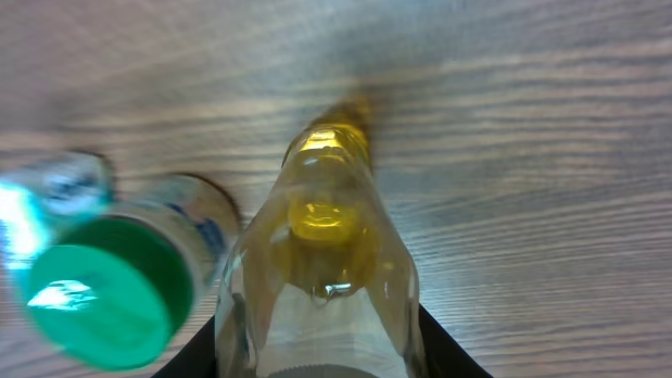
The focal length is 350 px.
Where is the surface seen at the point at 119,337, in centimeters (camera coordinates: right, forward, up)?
(-9.2, 14.9, -6.3)

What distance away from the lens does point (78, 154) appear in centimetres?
20.6

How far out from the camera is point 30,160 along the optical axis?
0.720ft

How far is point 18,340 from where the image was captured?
284 mm

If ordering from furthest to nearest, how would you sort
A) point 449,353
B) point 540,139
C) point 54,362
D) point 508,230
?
point 54,362, point 508,230, point 540,139, point 449,353

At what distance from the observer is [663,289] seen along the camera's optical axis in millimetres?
201

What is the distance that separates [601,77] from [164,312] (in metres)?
0.222

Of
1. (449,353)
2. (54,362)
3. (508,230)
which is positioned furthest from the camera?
(54,362)

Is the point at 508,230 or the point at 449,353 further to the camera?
the point at 508,230

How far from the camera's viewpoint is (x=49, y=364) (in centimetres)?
29.0

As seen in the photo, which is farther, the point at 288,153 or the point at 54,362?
the point at 54,362

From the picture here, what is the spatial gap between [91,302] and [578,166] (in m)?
0.237

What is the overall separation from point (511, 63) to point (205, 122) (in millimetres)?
162

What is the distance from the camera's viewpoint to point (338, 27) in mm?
171

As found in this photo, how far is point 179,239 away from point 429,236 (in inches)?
5.29

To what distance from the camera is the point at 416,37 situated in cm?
16.9

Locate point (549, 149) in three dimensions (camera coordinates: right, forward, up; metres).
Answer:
(0.110, 0.181, 0.020)

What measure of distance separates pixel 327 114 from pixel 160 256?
10.5 centimetres

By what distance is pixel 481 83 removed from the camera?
0.173 metres

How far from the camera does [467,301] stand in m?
0.220

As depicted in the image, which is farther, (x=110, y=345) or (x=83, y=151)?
(x=83, y=151)

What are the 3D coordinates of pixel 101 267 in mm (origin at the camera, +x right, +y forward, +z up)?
(-91, 136, -31)
